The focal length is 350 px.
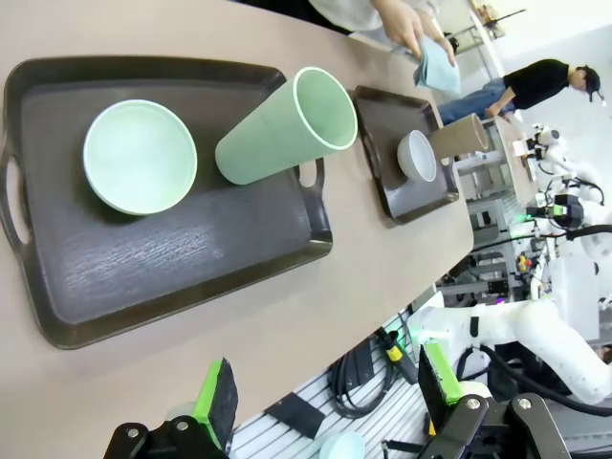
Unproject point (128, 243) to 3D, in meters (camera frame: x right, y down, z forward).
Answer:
(-0.179, 0.009, 0.321)

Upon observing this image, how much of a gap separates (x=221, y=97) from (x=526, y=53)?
3921 millimetres

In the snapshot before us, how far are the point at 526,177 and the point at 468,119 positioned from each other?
76.69 inches

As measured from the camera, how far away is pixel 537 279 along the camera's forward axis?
2110 mm

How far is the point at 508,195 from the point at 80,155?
2.604 meters

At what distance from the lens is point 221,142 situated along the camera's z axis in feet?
1.310

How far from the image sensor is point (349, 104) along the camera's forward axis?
34.6 centimetres

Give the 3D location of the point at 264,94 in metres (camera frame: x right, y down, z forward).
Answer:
(-0.061, -0.208, 0.484)

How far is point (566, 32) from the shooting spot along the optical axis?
7.884 feet

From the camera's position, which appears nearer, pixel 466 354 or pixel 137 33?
pixel 137 33

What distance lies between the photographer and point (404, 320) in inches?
35.44

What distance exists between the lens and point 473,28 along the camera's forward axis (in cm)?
301.2

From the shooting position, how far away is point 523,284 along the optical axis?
7.022 ft

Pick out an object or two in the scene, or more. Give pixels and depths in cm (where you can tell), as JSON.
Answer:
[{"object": "folded blue mat", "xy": [439, 67]}, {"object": "mint green bowl", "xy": [140, 158], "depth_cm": 33.0}, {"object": "bluish-white bowl", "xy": [418, 156]}]

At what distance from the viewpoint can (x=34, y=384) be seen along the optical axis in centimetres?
22.7

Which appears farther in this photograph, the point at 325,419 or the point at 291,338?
the point at 325,419

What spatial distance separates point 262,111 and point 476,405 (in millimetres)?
308

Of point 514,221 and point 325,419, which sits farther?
point 514,221
